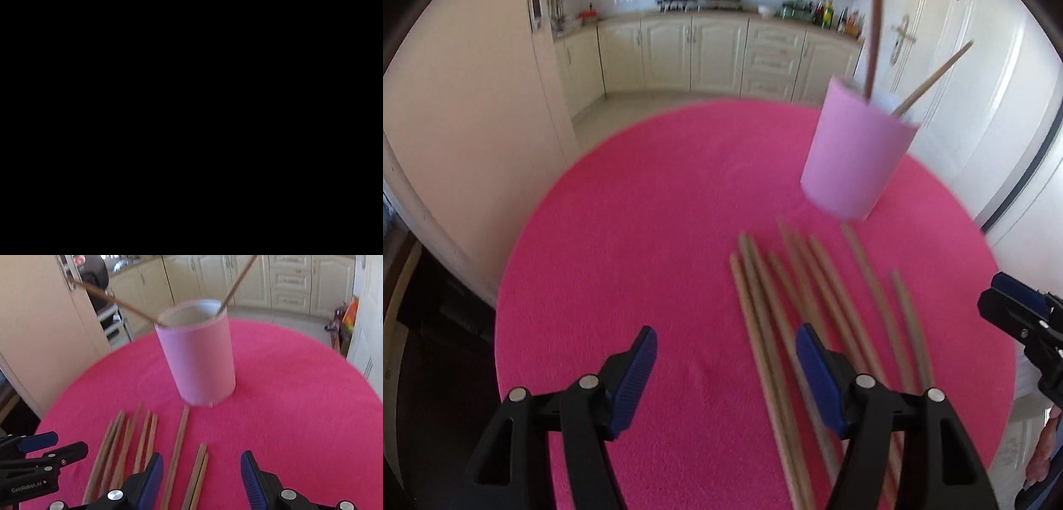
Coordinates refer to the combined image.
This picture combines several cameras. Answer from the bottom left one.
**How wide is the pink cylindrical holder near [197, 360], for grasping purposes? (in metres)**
Looks like 0.074 metres.

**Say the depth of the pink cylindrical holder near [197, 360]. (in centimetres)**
Around 20.8 centimetres.

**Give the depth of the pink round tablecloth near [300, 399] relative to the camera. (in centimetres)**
The depth is 23.3 centimetres.

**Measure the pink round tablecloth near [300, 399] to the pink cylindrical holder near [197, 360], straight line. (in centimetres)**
Best guess: 13.5 centimetres.

